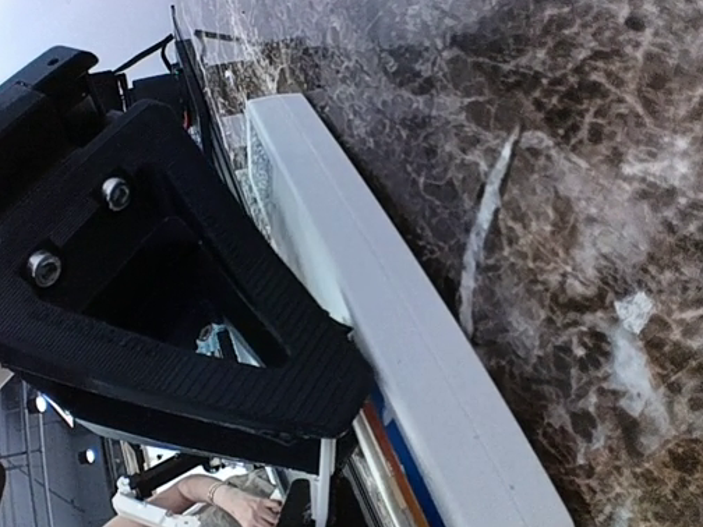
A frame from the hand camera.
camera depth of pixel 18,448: 3.68 m
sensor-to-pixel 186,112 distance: 0.47 m
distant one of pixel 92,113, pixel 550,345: pixel 92,113
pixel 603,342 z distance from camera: 0.06 m
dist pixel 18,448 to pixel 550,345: 5.21 m
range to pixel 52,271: 0.08 m
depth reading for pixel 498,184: 0.07 m
